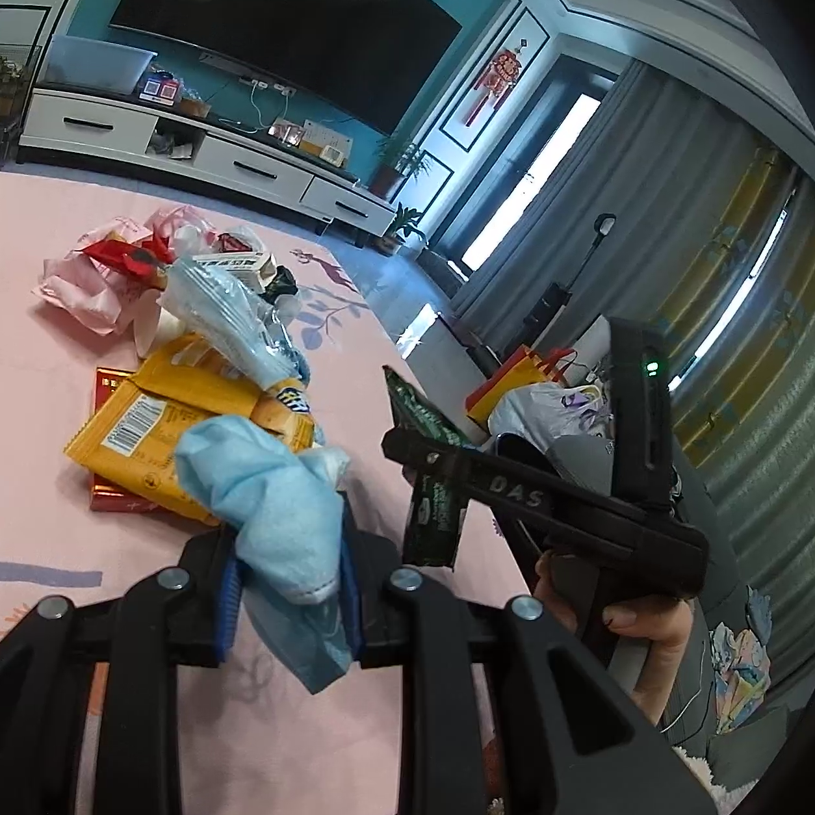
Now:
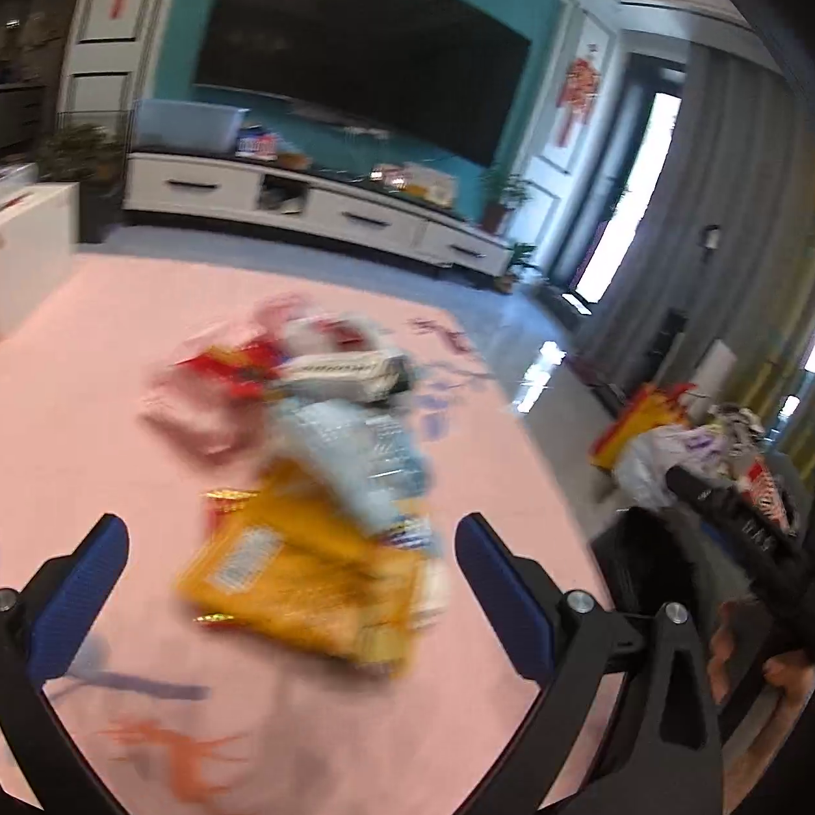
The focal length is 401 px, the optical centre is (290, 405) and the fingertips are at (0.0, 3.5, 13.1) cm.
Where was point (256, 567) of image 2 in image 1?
[147, 430]
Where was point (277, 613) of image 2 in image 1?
[169, 475]
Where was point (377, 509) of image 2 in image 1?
[265, 365]
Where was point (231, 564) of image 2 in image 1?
[122, 429]
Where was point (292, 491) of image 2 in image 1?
[182, 357]
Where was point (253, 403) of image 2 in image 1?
[144, 288]
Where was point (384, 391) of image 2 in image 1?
[268, 287]
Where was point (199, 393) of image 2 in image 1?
[93, 278]
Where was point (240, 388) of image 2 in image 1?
[133, 267]
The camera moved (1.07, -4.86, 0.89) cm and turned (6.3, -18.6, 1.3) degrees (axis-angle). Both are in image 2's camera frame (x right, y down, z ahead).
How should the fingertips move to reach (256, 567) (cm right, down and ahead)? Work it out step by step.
Same point in image 1: (147, 430)
Lens distortion: too large to triangulate
Depth ≈ 19.6 cm
Right of the camera ≈ -1.7 cm
Down from the camera ≈ 8.4 cm
Offset = (right, down, depth) - fingertips = (-1.7, 8.4, 19.6) - (0.0, 3.5, 13.1) = (-1.7, 4.9, 6.5) cm
Between the fingers? no
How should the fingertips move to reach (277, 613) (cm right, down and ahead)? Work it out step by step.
Same point in image 1: (169, 475)
Lens distortion: too large to triangulate
Depth ≈ 17.8 cm
Right of the camera ≈ -0.7 cm
Down from the camera ≈ 10.2 cm
Offset = (right, down, depth) - fingertips = (-0.7, 10.2, 17.8) - (0.0, 3.5, 13.1) = (-0.7, 6.7, 4.7) cm
Between the fingers? no
